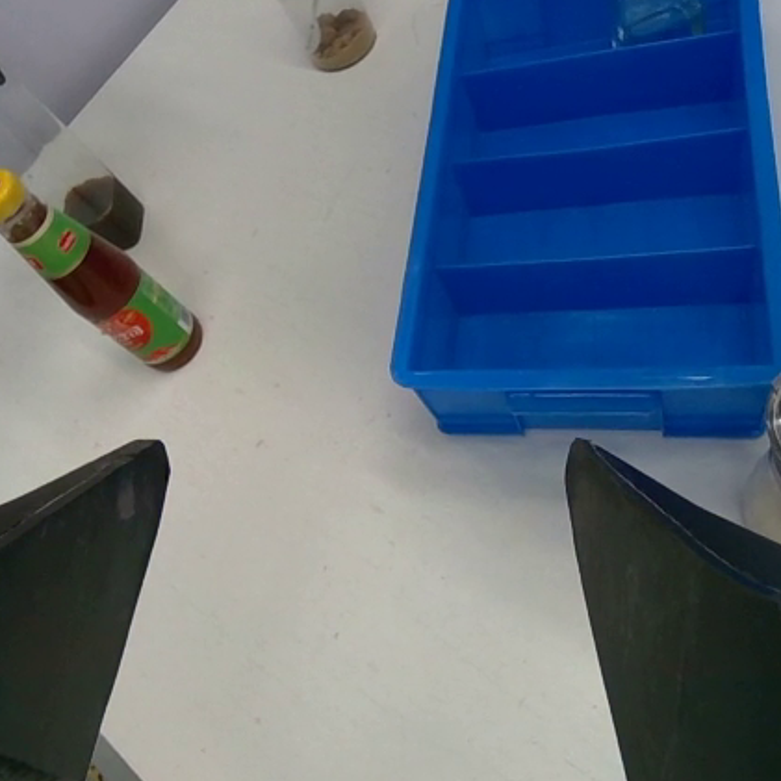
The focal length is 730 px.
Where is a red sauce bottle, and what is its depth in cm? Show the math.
Pixel: (88, 271)
Opposite edges: (63, 297), (106, 241)
Size in pixels = sqrt((106 - 63)^2 + (297 - 241)^2) = 71 px
Real size: about 4.6 cm
Depth = focal length * real size / size in pixels = 730 * 4.6 / 71 = 47.3 cm
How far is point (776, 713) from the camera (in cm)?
6.8
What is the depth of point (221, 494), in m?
0.50
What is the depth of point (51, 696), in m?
0.10
